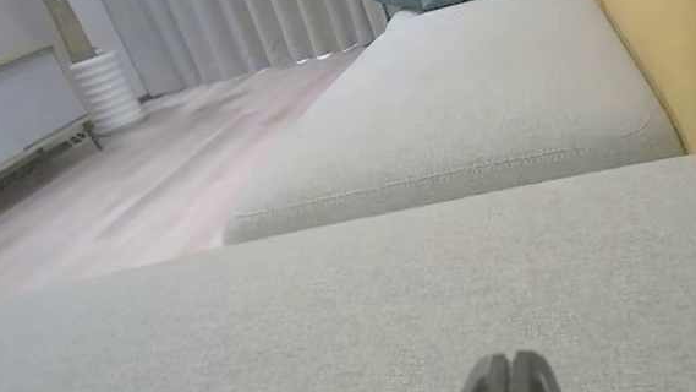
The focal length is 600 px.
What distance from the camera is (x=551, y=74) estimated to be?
0.802m

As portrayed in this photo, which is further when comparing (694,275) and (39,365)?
(39,365)

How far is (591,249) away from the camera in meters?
0.341

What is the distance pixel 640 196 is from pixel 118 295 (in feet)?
1.384

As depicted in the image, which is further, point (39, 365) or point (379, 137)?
point (379, 137)

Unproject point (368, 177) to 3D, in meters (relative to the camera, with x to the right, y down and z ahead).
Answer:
(0.025, -0.021, 0.726)

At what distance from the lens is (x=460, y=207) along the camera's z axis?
481 millimetres

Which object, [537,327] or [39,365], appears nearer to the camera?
[537,327]

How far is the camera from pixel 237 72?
4289mm

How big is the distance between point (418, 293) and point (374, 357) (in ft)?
0.191

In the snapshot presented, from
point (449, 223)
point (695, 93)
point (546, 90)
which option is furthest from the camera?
point (546, 90)

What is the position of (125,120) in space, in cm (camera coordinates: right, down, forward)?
(-113.3, -36.3, 369.2)

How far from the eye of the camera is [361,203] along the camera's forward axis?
725 millimetres

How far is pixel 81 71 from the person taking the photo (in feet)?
11.652

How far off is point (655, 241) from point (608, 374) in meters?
0.116

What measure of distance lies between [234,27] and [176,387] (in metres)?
4.001

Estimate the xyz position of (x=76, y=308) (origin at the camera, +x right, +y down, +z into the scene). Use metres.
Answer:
(-0.219, 0.096, 0.554)

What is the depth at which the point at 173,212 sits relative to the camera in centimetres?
207.4

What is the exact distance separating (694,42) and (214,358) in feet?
1.734

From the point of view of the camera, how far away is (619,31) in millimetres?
1103

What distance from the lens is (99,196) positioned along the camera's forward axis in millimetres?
2561

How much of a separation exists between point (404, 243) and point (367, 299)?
7.6 cm

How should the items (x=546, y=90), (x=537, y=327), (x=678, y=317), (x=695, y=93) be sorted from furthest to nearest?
1. (x=546, y=90)
2. (x=695, y=93)
3. (x=537, y=327)
4. (x=678, y=317)
